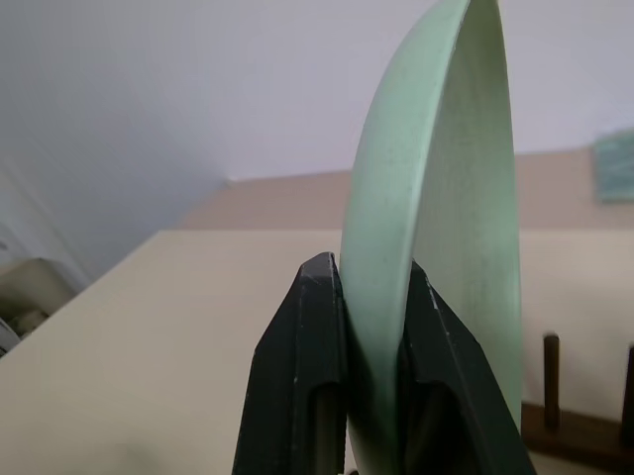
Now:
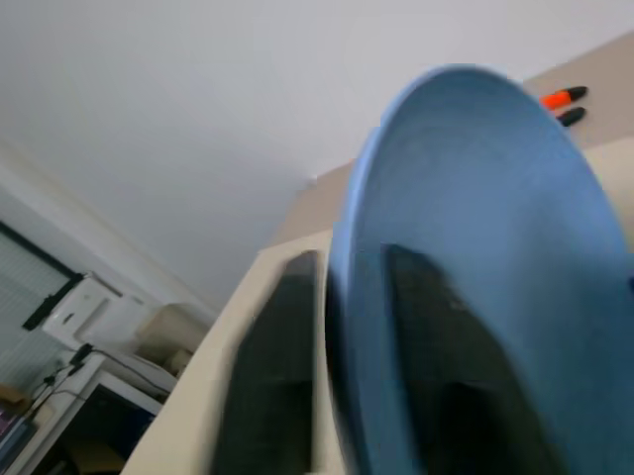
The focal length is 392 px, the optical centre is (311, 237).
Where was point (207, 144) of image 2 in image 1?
[137, 113]
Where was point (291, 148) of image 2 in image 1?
[219, 146]
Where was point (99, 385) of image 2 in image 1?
out of view
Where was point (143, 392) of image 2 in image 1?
out of view
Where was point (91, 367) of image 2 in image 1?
out of view
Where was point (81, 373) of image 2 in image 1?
out of view
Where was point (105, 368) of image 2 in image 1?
out of view
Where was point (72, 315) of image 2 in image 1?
out of view
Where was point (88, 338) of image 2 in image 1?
out of view
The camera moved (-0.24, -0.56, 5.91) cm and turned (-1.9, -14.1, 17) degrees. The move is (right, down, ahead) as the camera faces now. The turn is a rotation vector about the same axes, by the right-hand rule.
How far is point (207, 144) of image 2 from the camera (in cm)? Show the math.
Same point in image 1: (137, 113)
Lens distortion: small
With the camera's turn undone = (137, 113) rotated by (1.9, 14.1, -17) degrees = (213, 148)
Parallax in x = 213 − 207 = 6 px, too small to triangulate
Depth ≈ 87.3 cm
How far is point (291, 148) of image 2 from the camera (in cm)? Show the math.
Same point in image 1: (219, 146)
Lens distortion: small
With the camera's turn undone = (219, 146) rotated by (1.9, 14.1, -17) degrees = (292, 152)
Parallax in y = 152 − 148 = 4 px, too small to triangulate
Depth ≈ 80.7 cm
